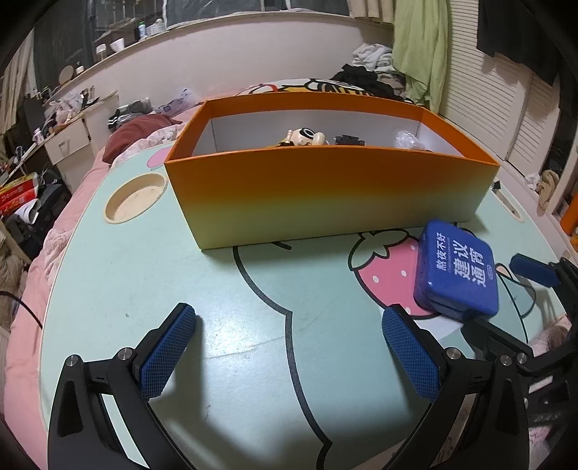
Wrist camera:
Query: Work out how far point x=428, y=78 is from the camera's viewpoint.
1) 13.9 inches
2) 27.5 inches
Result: 2) 27.5 inches
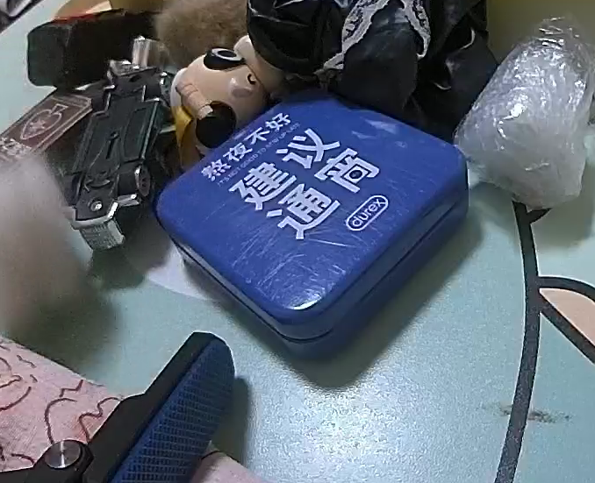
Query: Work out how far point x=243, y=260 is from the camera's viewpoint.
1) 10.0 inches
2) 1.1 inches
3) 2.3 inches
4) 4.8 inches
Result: 4) 4.8 inches
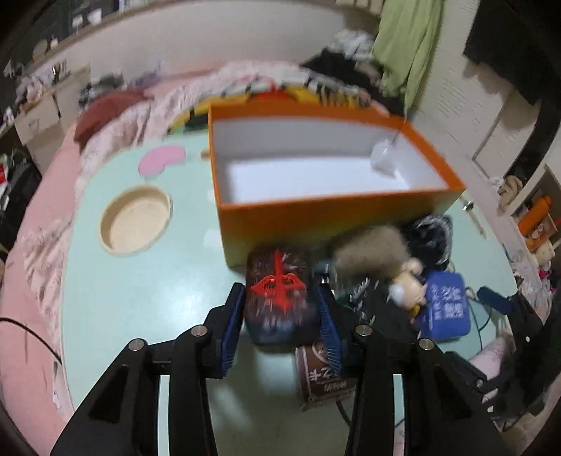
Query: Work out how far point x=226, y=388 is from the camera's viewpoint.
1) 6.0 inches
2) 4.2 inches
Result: 2) 4.2 inches
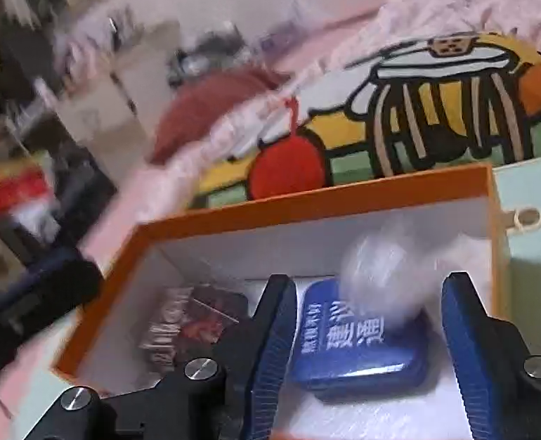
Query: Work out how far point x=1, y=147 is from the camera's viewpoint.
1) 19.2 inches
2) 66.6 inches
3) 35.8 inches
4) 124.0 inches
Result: 2) 66.6 inches
